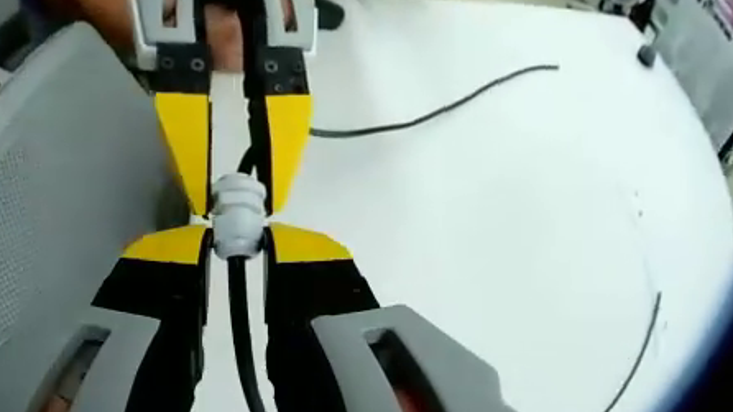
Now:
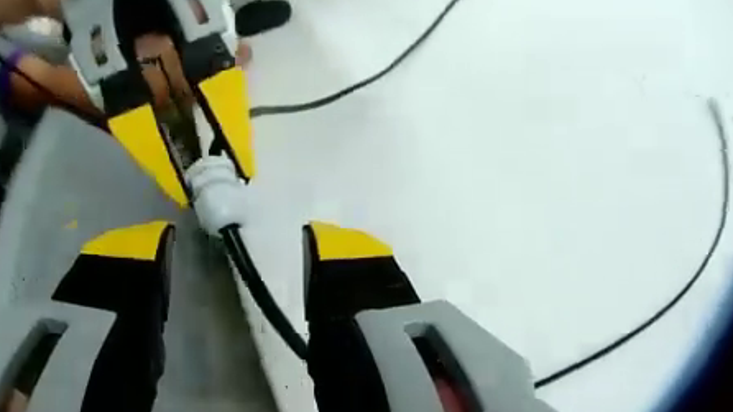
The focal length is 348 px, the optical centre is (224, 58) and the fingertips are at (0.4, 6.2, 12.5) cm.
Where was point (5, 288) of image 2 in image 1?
out of view
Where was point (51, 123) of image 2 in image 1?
[74, 37]
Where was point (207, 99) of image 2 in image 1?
[268, 115]
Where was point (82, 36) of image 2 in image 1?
out of view
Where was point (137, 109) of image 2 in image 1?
[193, 95]
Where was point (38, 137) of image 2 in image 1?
[56, 44]
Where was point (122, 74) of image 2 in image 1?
[188, 47]
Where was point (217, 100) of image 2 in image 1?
[277, 122]
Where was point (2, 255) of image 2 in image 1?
out of view
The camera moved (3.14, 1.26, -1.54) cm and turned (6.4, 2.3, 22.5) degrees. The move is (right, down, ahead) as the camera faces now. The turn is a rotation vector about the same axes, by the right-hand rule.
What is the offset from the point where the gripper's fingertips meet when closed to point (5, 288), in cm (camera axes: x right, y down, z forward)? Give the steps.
Same point in image 1: out of view, so can't triangulate
Depth ≈ 17.1 cm
Right of the camera ≈ -15.7 cm
Down from the camera ≈ 16.5 cm
From the fingertips = (right, down, depth) - fingertips = (-15.7, 16.5, 17.1) - (0.4, 6.2, 12.5) = (-16.1, 10.3, 4.6) cm
Is that point where the fingertips would close? no
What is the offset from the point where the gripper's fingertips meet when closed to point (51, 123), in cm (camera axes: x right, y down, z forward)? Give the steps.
Same point in image 1: (74, 37)
Lens distortion: too large to triangulate
Depth ≈ 30.4 cm
Right of the camera ≈ -16.8 cm
Down from the camera ≈ 6.4 cm
From the fingertips = (right, down, depth) - fingertips = (-16.8, 6.4, 30.4) - (0.4, 6.2, 12.5) = (-17.2, 0.2, 17.9) cm
Is that point where the fingertips would close? no
